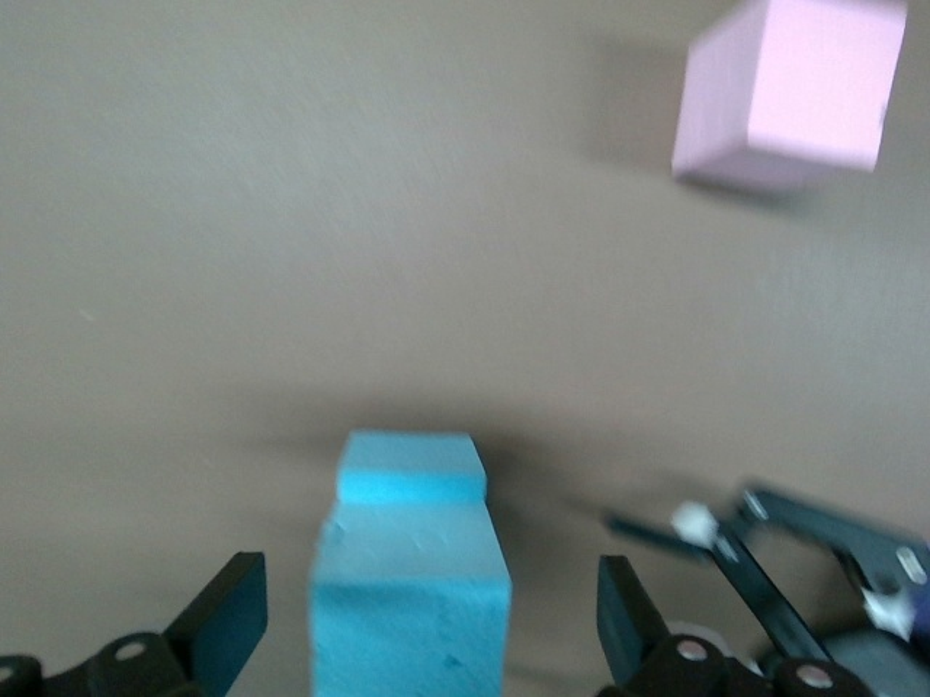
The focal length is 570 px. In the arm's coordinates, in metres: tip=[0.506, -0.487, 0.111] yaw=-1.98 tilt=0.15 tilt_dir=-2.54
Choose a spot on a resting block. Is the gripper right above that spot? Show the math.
Resting block: at (411, 581)
Going straight down, the gripper lands at: (434, 567)
Gap right in the image ≈ -0.006 m
Gap up in the image ≈ 0.004 m
Image right, in the arm's axes = (cos(yaw), sin(yaw)) = (cos(-1.98), sin(-1.98)) = (-0.398, -0.917)
Image up, in the arm's axes = (-sin(yaw), cos(yaw)) = (0.917, -0.398)
Move = gap right × image right + gap up × image up = -0.006 × (-0.398, -0.917) + 0.004 × (0.917, -0.398) = (0.006, 0.004) m
New position = tip + move = (0.506, -0.487) + (0.006, 0.004) = (0.512, -0.483) m
Length of the move = √(0.006² + 0.004²) = 0.007 m
Lined up (within 0.02 m)? 0.007 < 0.02, so yes
